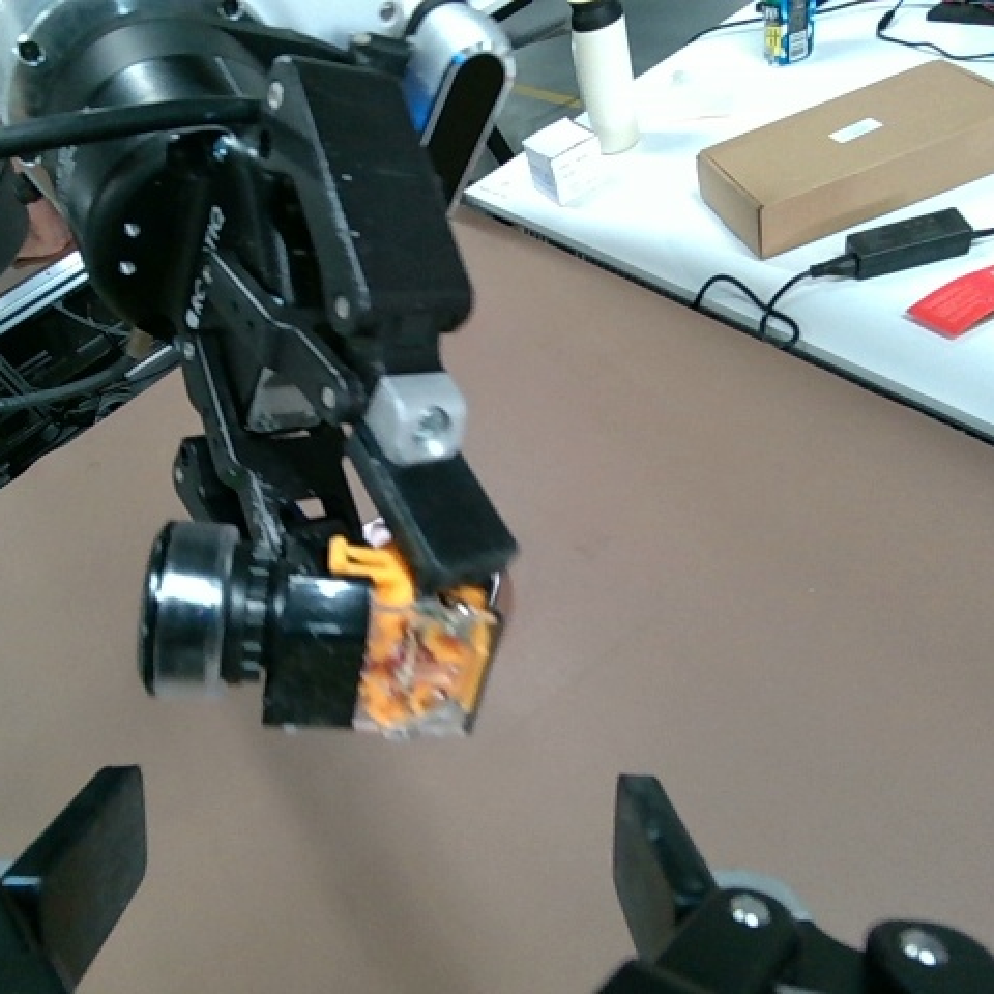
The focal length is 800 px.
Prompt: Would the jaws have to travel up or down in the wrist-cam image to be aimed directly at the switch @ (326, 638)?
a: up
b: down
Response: a: up

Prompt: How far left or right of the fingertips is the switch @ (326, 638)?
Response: Left by 1.6 cm

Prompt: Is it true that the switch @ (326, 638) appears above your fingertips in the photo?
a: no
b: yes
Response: b: yes

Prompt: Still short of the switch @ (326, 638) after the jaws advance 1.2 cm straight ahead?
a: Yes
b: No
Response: a: Yes

